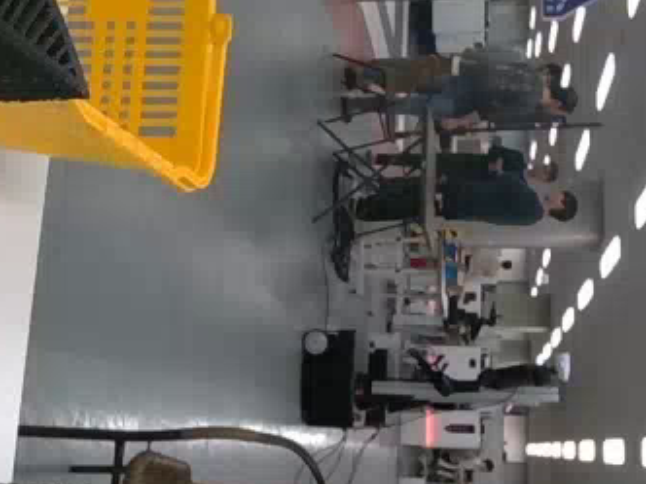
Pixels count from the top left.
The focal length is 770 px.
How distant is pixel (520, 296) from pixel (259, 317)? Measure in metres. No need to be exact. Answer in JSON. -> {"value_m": 5.3}
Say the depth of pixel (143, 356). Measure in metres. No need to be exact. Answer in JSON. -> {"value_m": 2.5}
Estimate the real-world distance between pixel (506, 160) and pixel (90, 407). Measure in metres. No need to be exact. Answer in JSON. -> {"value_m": 4.4}
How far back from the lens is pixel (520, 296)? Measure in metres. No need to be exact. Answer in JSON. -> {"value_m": 8.5}
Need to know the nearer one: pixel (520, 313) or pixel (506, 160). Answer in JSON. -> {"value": "pixel (506, 160)"}
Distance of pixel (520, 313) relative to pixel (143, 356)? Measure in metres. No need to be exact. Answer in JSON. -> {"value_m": 6.6}
